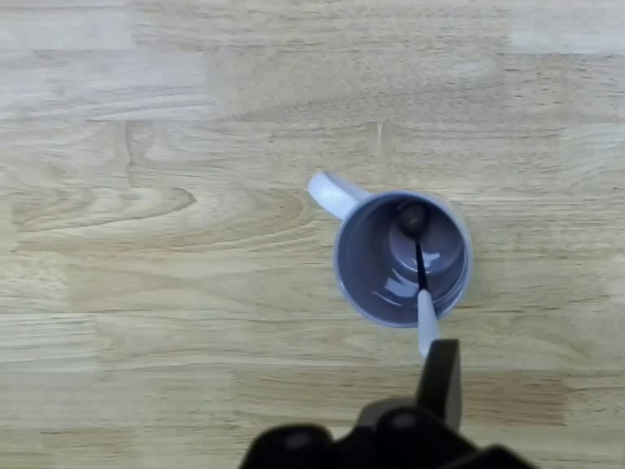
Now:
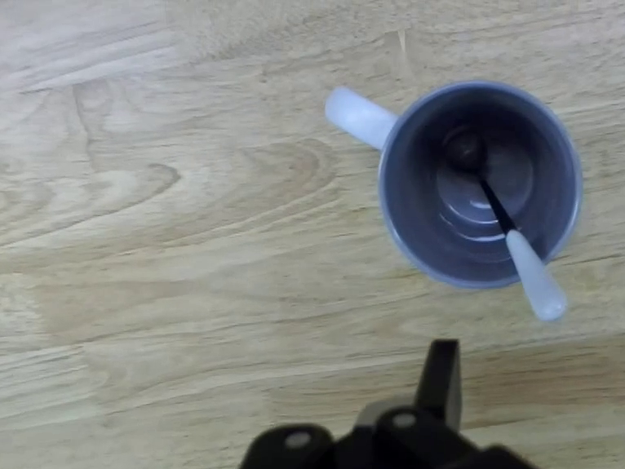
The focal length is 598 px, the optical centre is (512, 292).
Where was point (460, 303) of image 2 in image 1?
[394, 329]
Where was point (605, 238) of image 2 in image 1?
[512, 297]
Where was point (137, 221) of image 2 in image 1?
[156, 228]
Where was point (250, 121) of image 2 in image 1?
[256, 168]
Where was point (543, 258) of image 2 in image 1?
[438, 312]
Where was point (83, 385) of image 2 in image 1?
[90, 346]
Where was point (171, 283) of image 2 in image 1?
[174, 278]
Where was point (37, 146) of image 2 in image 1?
[90, 161]
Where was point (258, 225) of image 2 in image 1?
[248, 245]
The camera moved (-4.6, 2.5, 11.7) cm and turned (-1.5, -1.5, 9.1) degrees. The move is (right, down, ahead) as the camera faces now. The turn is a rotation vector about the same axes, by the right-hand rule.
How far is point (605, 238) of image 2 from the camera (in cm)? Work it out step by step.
Same point in image 1: (512, 297)
Lens distortion: small
With the camera's turn undone = (512, 297) rotated by (1.5, 1.5, -9.1) degrees = (527, 280)
Shift in x = 527 − 605 = -78 px
Pixels from centre = 527 − 512 = 15 px
Depth = (focal length × move right − pixels from centre × move ahead) / shift = (598 × (-4.6) − 15 × 11.7) / (-78) = (-2750.8 − 175.5) / (-78) = -2926.3 / (-78) = 37.5 cm
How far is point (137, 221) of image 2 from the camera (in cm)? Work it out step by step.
Same point in image 1: (156, 228)
Lens distortion: small
With the camera's turn undone = (156, 228) rotated by (1.5, 1.5, -9.1) degrees = (169, 268)
Shift in y = 268 − 221 = 47 px
Pixels from centre = 268 − 292 = -24 px
Depth = (focal length × move down − pixels from centre × move ahead) / shift = (598 × 2.5 − (-24) × 11.7) / 47 = (1495 − (-280.8)) / 47 = 1775.8 / 47 = 37.8 cm
